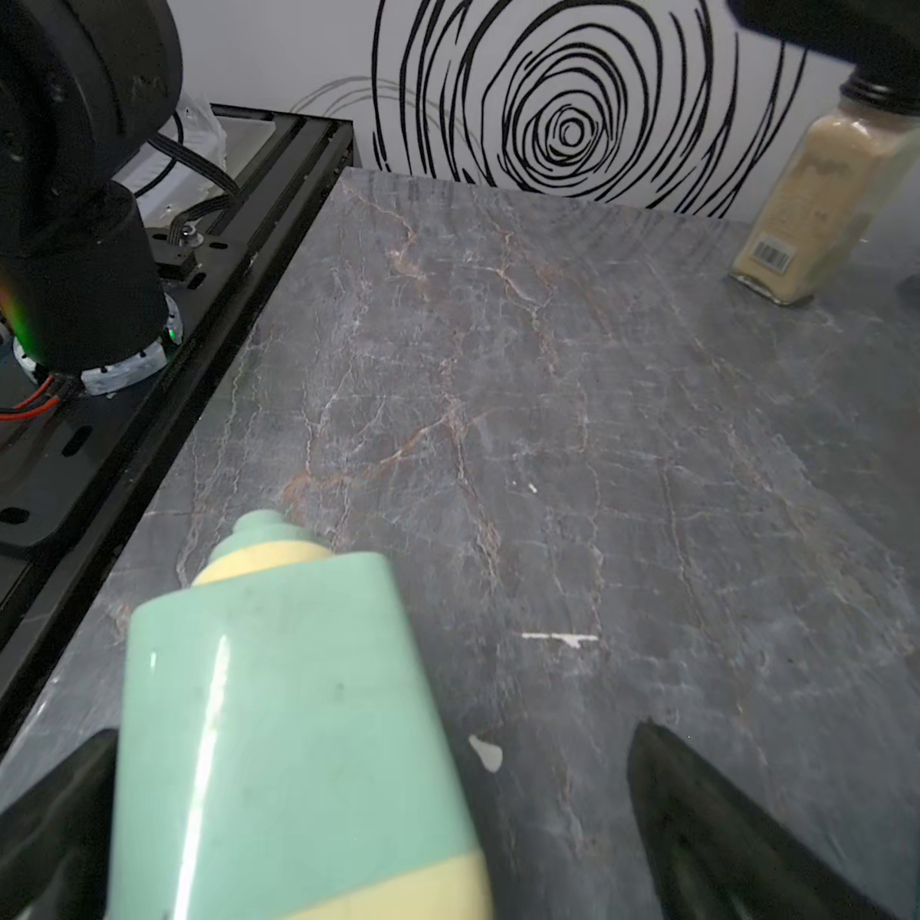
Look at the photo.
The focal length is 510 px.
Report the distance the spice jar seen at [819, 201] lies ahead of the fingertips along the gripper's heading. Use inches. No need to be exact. Around 9 in to go.
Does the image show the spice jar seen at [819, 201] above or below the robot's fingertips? The spice jar seen at [819, 201] appears above the robot's fingertips in the image.
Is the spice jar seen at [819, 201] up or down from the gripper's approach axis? You'd move up.
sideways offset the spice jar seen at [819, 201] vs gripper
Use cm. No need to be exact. Something like 23 cm to the right.
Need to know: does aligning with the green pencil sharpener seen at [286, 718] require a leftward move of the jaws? Yes.
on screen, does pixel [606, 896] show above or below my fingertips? In the frame, pixel [606, 896] is below the fingertips.
